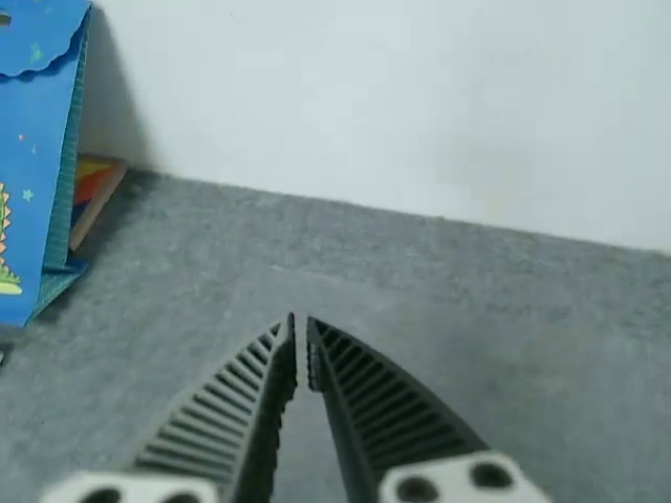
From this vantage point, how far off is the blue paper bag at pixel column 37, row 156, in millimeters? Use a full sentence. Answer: The blue paper bag at pixel column 37, row 156 sits 383 millimeters from the camera.
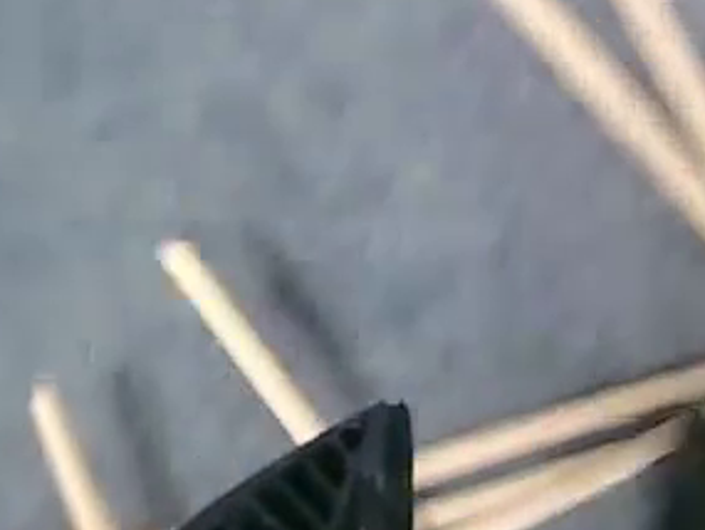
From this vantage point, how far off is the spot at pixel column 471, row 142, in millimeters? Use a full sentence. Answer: The spot at pixel column 471, row 142 sits 216 millimeters from the camera.
